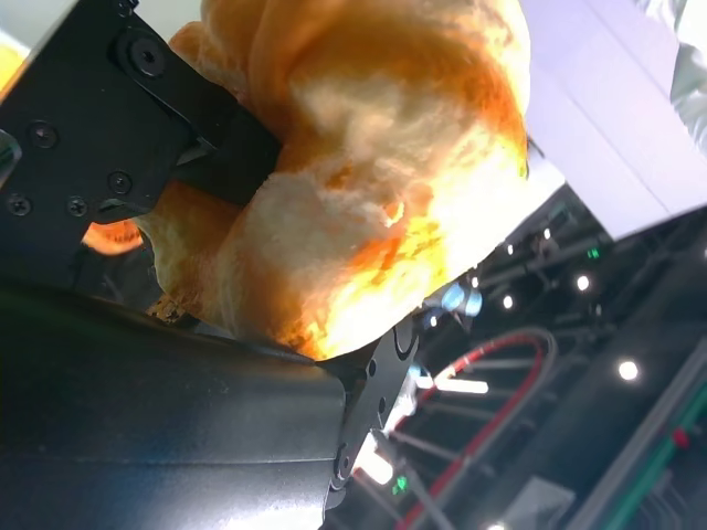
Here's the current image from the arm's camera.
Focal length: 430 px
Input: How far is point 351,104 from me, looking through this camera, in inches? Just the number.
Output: 3
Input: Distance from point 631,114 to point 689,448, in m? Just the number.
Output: 2.19
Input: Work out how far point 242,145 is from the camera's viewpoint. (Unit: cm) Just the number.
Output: 8
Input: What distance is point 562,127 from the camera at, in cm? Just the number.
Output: 257
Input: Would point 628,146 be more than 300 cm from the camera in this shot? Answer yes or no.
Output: No.
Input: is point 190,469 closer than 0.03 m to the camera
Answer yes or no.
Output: No.
